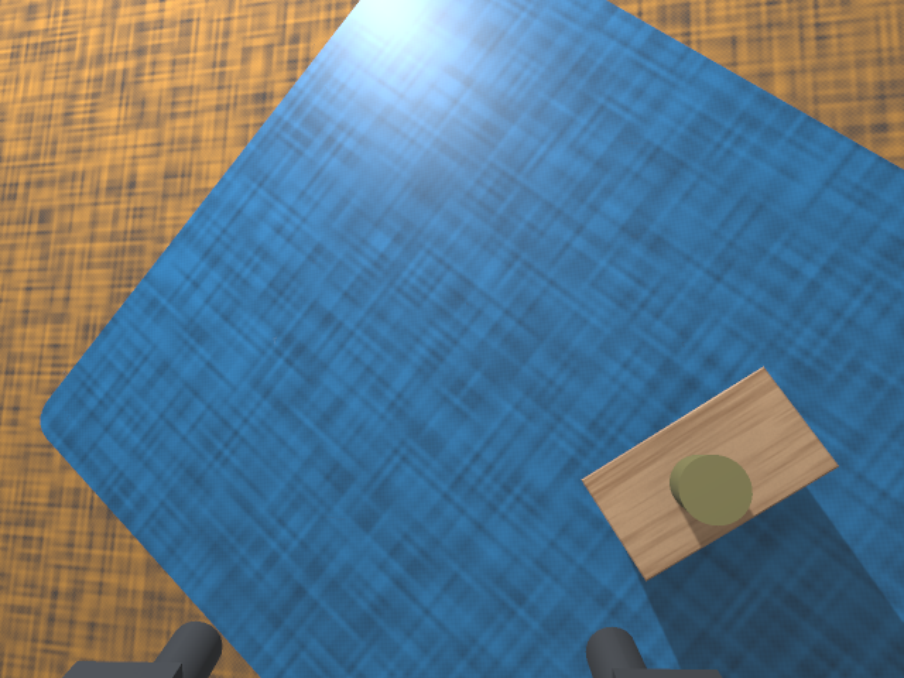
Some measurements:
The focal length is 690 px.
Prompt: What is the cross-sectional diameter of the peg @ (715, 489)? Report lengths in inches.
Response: 0.7 inches

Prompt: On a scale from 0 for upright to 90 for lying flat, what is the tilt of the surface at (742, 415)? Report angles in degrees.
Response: 90°

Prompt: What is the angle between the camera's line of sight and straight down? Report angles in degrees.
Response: 17°

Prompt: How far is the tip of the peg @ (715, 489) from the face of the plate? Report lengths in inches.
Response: 1.5 inches

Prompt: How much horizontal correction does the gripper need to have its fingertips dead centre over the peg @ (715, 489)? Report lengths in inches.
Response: 3.4 inches

